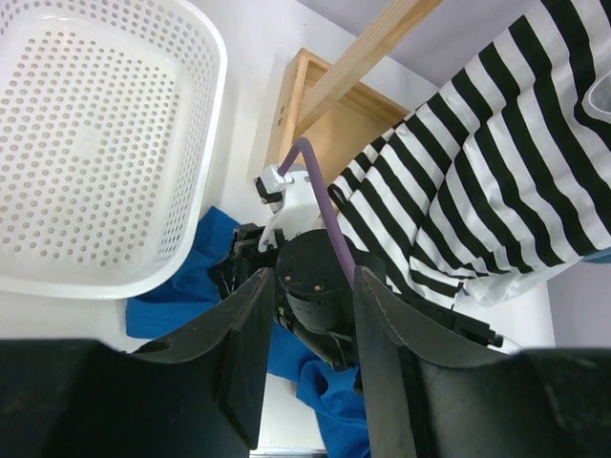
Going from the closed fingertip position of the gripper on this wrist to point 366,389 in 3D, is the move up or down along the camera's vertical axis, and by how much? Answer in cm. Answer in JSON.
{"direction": "down", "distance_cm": 3.2}

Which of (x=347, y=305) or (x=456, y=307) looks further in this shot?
(x=456, y=307)

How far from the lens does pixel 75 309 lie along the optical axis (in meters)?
0.370

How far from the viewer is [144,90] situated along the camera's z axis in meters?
0.466

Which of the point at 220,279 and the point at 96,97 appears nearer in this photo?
the point at 220,279

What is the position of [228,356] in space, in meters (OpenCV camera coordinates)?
(-0.017, 0.026, 0.077)

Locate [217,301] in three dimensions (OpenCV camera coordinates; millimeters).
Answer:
(-106, 82, 423)

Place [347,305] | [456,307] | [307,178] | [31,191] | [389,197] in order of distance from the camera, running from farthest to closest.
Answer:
[456,307] → [389,197] → [31,191] → [307,178] → [347,305]

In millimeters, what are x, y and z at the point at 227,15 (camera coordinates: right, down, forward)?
(-129, -334, 576)

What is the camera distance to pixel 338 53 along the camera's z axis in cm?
68.2

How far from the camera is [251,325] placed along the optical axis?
10.0 cm

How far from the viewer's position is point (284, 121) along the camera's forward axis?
1.681ft

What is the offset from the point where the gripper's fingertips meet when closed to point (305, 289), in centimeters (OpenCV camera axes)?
(-0.4, 1.8, 8.2)

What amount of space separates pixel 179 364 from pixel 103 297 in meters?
0.305

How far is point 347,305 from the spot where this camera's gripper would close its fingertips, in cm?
9.2

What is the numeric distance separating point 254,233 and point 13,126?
0.931 ft

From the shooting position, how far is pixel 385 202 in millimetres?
525

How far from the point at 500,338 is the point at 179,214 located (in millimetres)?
317

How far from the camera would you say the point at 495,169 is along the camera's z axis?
46.8cm

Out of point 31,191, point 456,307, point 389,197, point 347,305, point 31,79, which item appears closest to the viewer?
point 347,305

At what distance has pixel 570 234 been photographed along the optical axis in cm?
42.8

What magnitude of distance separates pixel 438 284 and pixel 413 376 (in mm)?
550

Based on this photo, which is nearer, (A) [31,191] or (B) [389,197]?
(A) [31,191]

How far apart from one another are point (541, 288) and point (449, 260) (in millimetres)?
427

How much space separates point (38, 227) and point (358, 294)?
1.224 ft

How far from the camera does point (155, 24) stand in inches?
17.99

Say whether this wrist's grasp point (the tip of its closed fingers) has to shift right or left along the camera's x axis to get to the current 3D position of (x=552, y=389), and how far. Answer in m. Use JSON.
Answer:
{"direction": "right", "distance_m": 0.020}
